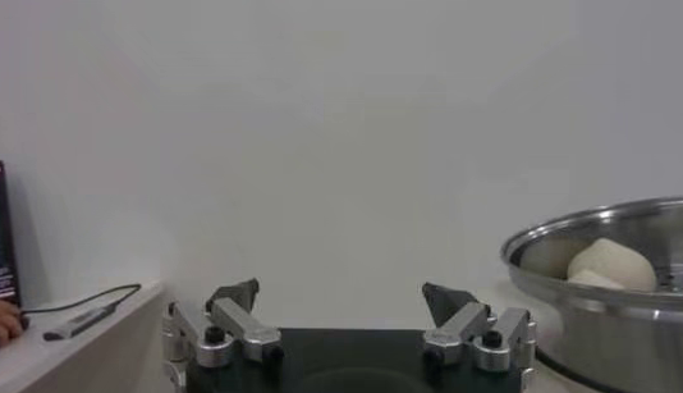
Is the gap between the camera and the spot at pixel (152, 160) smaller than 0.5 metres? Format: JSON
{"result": false}
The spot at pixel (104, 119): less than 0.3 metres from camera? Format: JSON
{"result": false}
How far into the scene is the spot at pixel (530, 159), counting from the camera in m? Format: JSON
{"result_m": 0.662}
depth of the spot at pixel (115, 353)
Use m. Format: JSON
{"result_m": 0.712}
